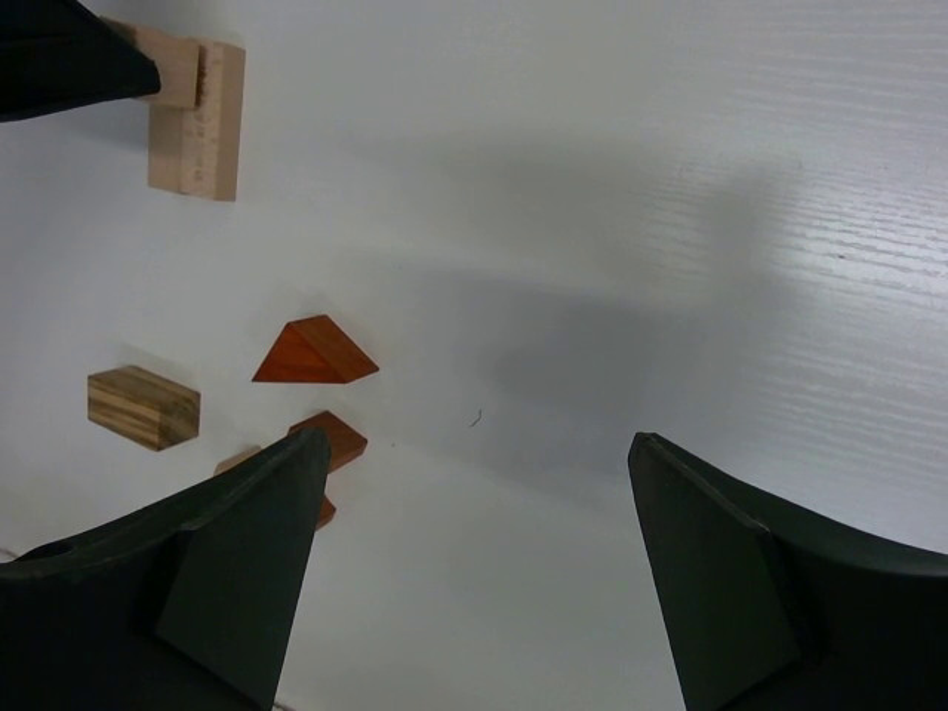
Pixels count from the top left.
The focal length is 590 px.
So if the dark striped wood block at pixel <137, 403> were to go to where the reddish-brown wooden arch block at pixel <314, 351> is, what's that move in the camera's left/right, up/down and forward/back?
Right by 11.9 cm, up by 2.8 cm, back by 5.8 cm.
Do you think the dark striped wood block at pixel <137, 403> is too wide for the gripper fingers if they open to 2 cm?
Yep.
